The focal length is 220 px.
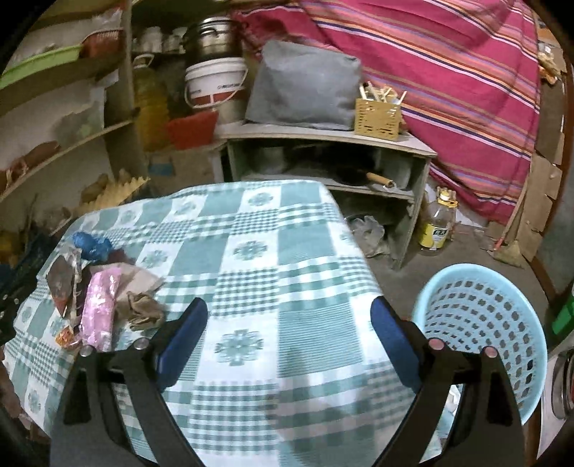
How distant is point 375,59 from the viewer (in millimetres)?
689

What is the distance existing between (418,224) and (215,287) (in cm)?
106.0

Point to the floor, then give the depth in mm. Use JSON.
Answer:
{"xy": [467, 252], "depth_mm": 974}

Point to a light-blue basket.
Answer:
[481,323]

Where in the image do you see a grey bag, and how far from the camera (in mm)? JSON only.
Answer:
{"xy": [304, 86], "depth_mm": 653}

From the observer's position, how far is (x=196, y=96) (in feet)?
2.608

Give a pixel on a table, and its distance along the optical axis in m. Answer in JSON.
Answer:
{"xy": [251, 229], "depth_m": 0.358}

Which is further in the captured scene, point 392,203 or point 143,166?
point 392,203

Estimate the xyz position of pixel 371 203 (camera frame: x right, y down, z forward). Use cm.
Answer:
(39.2, -15.3, 97.5)

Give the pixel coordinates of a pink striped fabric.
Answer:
(449, 72)

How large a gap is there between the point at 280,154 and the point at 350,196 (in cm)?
38.7

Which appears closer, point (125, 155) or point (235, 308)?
point (235, 308)

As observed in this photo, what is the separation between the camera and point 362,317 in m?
0.216

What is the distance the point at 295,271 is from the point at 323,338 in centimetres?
10.1

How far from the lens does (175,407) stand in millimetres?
137

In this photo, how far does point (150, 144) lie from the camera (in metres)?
0.750

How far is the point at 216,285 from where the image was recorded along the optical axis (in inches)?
10.43

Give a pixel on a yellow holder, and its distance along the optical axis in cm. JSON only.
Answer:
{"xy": [377, 114], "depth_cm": 60.7}

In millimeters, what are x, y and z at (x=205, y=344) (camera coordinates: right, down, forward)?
(-86, 113, 198)

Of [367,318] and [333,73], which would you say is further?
[333,73]

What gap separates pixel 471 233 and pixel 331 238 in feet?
4.652

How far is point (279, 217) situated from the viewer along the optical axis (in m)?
0.381

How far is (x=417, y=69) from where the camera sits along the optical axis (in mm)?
654
